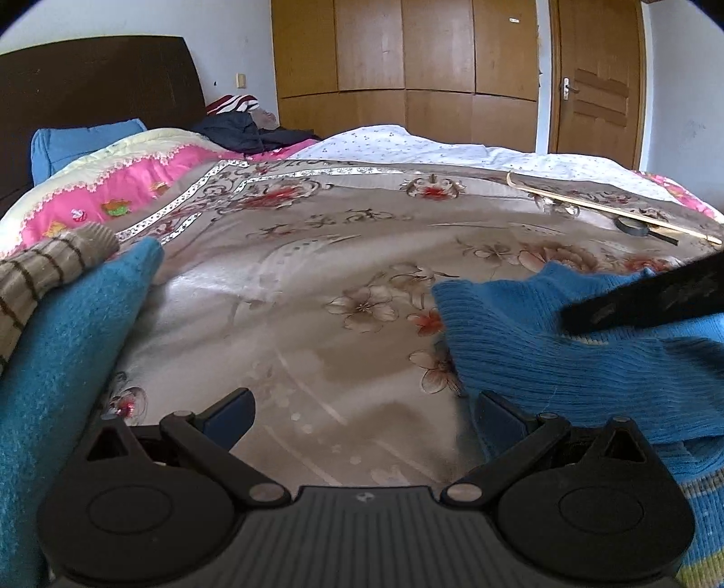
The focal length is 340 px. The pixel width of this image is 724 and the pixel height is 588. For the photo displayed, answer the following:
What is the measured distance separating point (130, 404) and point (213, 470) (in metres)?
0.149

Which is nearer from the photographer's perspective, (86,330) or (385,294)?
(86,330)

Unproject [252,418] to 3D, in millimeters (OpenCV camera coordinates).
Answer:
(-47, 44, 131)

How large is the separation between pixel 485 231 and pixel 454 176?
0.804 ft

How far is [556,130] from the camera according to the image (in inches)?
80.94

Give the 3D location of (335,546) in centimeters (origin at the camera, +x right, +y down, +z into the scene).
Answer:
(-0.5, 3.8, 4.5)

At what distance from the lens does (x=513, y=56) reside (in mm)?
1444

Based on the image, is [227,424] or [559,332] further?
[559,332]

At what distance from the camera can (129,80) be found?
0.666 metres

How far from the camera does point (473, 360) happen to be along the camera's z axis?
0.174 meters

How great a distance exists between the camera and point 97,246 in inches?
7.76

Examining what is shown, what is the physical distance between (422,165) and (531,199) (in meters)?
0.252

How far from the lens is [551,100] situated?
1924 millimetres

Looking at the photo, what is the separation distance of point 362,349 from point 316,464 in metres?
0.081

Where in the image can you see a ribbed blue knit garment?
(566, 358)

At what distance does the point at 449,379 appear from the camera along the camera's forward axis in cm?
18.3

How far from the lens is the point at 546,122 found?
78.39 inches

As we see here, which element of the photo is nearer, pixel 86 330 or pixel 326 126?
pixel 86 330
